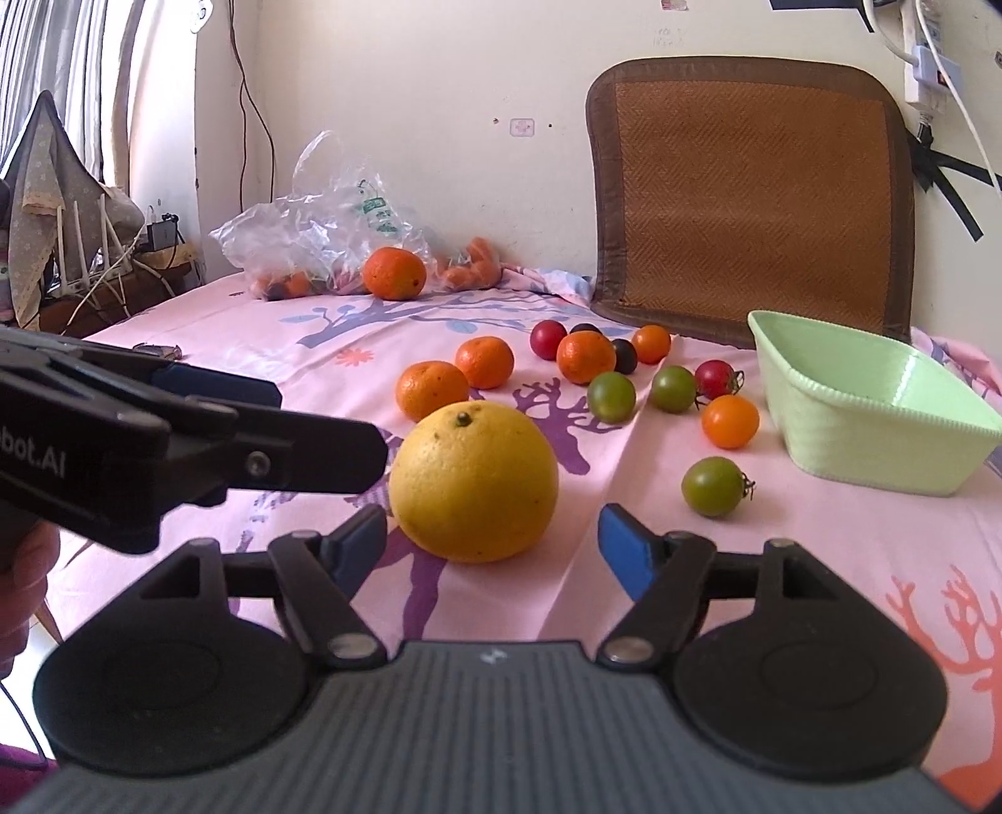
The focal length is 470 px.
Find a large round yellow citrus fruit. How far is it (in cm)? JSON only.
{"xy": [475, 483], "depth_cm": 13.4}
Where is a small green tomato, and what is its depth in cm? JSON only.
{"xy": [714, 487], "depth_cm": 17.8}
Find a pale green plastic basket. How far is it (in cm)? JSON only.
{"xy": [877, 439], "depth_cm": 17.2}
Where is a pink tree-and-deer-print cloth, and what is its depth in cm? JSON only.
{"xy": [815, 533], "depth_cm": 16.9}
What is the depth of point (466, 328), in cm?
41.7
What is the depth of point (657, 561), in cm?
9.2
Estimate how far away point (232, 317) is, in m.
0.473
